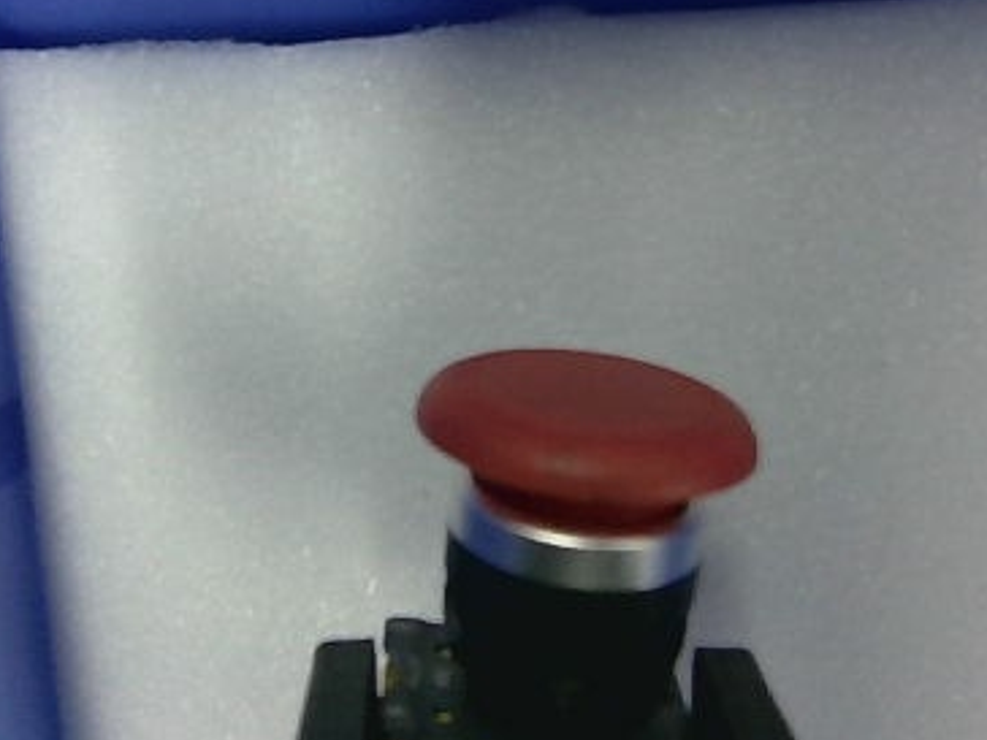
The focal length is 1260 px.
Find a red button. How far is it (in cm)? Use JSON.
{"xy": [576, 440], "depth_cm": 12.6}
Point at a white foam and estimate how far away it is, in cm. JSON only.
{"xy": [866, 215], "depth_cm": 18.6}
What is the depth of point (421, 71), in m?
0.185
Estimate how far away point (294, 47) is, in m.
0.185
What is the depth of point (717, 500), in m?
0.193
